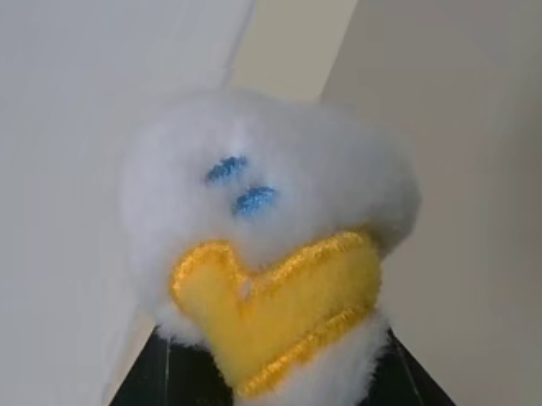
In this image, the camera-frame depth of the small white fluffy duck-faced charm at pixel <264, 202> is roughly 7.0 cm.
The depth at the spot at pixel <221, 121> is 7.7 cm.
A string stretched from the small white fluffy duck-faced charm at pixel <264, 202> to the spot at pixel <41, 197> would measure 40.4 cm.
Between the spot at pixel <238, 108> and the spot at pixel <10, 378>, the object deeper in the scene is the spot at pixel <10, 378>.
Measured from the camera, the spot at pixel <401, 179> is 8.2 cm away.
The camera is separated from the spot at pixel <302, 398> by 6.4 cm.
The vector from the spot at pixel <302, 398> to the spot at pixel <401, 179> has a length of 3.2 cm.
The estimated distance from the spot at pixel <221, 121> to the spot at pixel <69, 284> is 40.1 cm.
